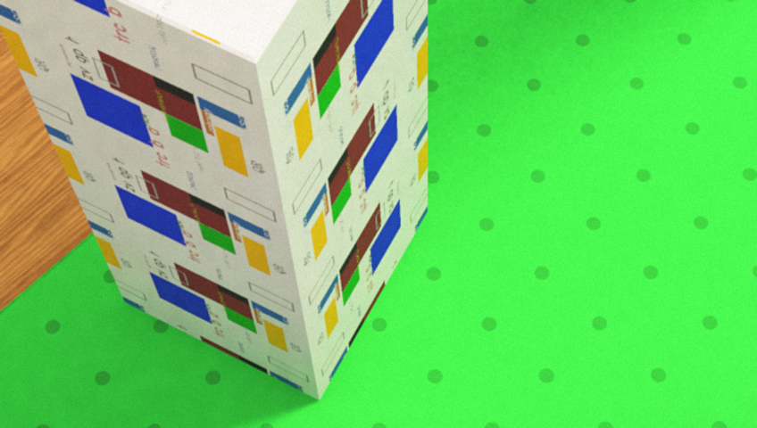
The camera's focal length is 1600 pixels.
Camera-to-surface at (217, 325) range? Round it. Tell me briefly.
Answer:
49 cm or so.
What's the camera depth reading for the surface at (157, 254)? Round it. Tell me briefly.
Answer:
About 46 cm from the camera.
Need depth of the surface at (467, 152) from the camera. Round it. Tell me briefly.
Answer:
The depth is 55 cm.
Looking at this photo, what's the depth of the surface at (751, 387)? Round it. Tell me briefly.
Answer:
Estimated at 51 cm.
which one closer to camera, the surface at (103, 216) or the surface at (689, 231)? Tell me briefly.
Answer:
The surface at (103, 216) is nearer the lens.
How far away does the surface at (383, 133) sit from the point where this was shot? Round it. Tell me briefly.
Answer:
Its depth is about 44 cm.
